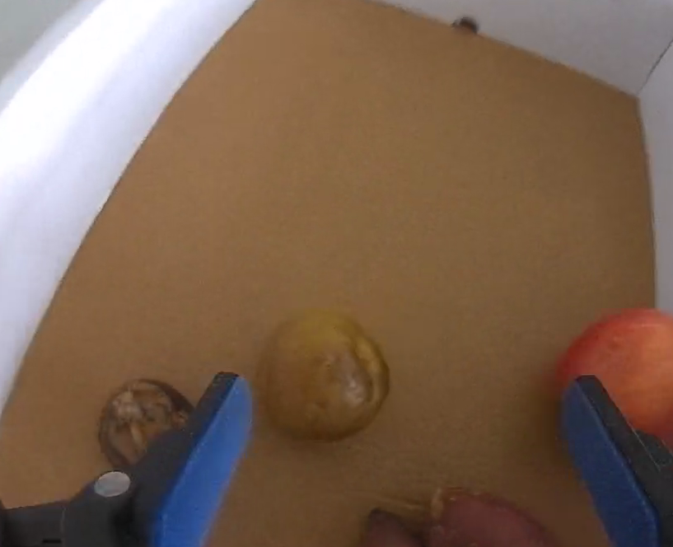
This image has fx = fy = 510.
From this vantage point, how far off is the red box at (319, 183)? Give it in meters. There isn't a red box in this view.
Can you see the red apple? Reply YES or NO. YES
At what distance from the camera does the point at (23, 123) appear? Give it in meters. Somewhere near 0.156 m.
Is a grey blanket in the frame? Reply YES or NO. NO
